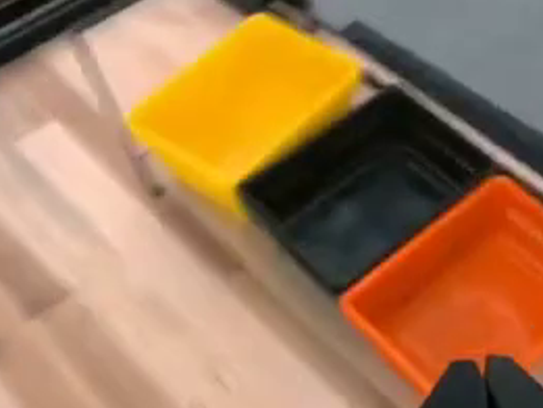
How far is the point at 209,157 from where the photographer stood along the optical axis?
60.3 centimetres

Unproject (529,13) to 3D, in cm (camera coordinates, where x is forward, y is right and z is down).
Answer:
(205.0, 79.6, -59.4)

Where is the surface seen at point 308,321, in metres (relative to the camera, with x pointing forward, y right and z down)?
(0.548, 0.031, 0.095)

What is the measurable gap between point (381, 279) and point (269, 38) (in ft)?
0.82

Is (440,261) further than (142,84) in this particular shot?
No

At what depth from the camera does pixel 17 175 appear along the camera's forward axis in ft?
2.25

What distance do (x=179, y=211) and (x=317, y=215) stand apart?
137 millimetres

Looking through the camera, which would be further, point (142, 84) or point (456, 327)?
point (142, 84)

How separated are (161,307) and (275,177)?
0.476 ft

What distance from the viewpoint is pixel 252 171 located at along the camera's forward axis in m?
0.52

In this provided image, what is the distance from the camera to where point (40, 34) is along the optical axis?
80.2cm

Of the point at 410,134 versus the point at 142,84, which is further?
the point at 142,84

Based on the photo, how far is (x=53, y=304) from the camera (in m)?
0.59

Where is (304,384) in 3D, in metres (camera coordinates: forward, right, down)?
(0.516, 0.025, 0.138)

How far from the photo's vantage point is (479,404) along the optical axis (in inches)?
3.19

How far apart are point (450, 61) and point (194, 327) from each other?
1.60m

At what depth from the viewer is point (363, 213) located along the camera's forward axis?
562 millimetres

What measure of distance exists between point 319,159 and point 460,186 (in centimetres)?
12.3

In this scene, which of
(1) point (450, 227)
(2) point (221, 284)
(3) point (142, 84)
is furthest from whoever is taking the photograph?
(3) point (142, 84)

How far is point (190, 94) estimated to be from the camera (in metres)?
0.59

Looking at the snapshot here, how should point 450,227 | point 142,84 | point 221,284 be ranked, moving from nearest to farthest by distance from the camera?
point 450,227 < point 221,284 < point 142,84

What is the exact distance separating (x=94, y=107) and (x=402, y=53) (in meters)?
1.43

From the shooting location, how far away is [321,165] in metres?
0.56
